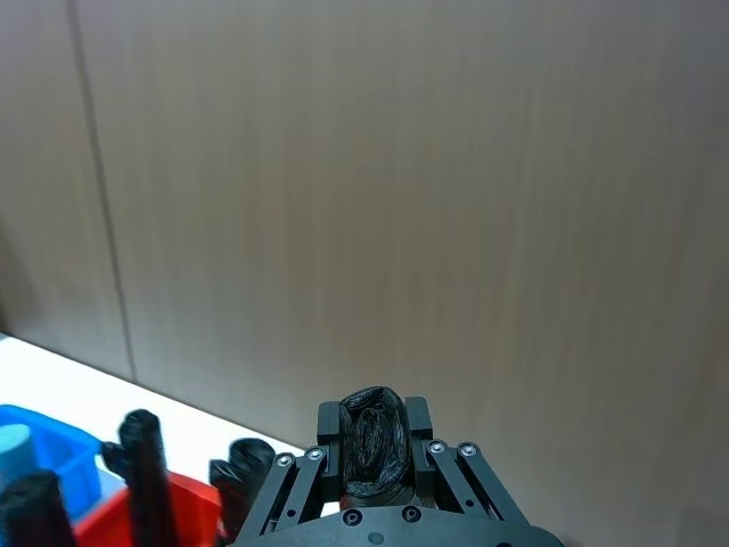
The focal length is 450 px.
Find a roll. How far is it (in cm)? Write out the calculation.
Position in the image: (370, 438)
Edge pixels: (341, 448), (410, 446)
Apparent size = sqrt((410 - 341)^2 + (448 - 446)^2) = 69 px
Actual size ≈ 2.2 cm
Distance = focal length * actual size / apparent size = 450 * 2.2 / 69 = 14.3 cm
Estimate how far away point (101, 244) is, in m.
0.662
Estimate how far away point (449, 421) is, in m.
0.492
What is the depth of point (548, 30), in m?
0.336
